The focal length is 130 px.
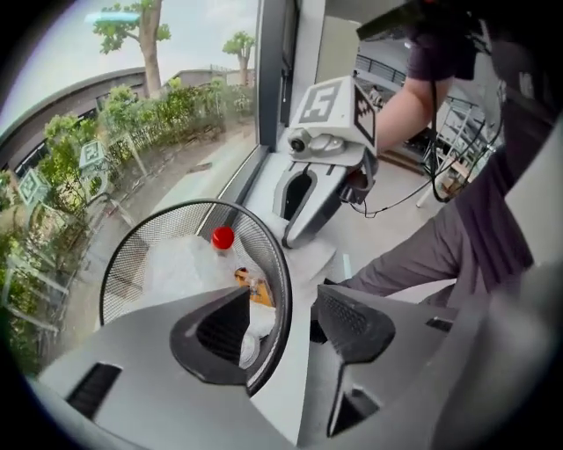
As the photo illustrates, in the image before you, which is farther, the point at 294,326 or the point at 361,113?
the point at 294,326

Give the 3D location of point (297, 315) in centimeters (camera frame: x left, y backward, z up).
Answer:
(-3.5, -29.3, -23.0)

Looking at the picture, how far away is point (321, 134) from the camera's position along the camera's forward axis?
0.381 ft

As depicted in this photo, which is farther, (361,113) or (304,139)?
(304,139)

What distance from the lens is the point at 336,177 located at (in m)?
0.119

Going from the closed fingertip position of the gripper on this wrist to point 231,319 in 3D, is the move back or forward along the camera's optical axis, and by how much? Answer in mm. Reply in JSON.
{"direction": "back", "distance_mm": 27}

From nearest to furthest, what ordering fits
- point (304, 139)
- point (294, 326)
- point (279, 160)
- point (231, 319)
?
point (231, 319) → point (304, 139) → point (294, 326) → point (279, 160)

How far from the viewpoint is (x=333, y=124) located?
9.4 centimetres

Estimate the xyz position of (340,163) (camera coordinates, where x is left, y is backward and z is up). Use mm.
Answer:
(-55, -115, 59)

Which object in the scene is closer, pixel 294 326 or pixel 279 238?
pixel 279 238

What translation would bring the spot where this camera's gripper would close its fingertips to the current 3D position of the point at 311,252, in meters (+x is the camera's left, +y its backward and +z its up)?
(-0.023, -0.033, 0.022)

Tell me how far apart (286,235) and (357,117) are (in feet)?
0.431

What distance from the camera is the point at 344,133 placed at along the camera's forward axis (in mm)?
96

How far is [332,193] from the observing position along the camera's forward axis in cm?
12.2

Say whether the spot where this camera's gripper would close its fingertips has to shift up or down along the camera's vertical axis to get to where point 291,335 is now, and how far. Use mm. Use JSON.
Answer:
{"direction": "down", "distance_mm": 212}

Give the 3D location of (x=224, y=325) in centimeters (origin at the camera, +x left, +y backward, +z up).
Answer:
(4.1, -7.5, -7.1)

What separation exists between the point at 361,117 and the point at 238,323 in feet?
0.704

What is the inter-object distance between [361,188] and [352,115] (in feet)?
0.311

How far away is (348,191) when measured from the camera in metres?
0.160

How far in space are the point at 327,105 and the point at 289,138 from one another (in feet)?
0.176

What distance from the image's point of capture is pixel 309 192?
133mm

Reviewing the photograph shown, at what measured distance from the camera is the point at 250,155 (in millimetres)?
702

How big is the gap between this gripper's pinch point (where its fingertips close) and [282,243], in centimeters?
4.5

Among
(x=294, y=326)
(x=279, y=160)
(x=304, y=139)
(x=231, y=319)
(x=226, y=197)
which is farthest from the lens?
(x=279, y=160)

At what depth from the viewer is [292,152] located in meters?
0.151

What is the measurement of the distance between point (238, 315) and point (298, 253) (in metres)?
0.084

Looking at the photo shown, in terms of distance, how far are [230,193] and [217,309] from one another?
1.552ft
